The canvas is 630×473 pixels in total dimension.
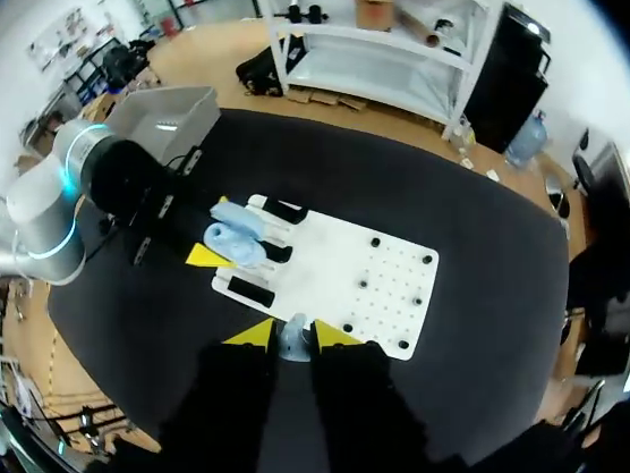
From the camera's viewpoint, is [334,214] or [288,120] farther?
[288,120]

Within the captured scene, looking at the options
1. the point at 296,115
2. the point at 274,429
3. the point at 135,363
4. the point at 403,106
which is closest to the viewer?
the point at 274,429

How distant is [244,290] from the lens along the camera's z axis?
0.291 meters

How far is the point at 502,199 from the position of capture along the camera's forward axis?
34.8cm

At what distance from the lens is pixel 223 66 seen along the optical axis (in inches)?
68.53

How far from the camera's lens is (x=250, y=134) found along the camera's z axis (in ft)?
1.368

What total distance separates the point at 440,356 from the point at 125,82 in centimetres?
283.8

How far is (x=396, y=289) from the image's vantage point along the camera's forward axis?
0.306 meters

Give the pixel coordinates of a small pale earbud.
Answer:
[294, 337]

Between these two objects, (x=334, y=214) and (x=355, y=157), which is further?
(x=355, y=157)

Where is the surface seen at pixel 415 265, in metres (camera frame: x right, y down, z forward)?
(0.141, 0.041, 0.315)

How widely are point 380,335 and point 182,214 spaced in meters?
0.273

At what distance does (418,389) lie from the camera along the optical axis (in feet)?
0.860

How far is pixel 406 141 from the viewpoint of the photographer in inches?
49.97

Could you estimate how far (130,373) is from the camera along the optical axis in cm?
27.1

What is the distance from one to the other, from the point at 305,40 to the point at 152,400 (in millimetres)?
2147

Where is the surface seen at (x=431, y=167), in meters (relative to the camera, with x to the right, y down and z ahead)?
(0.204, -0.120, 0.373)

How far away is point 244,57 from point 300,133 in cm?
215.7
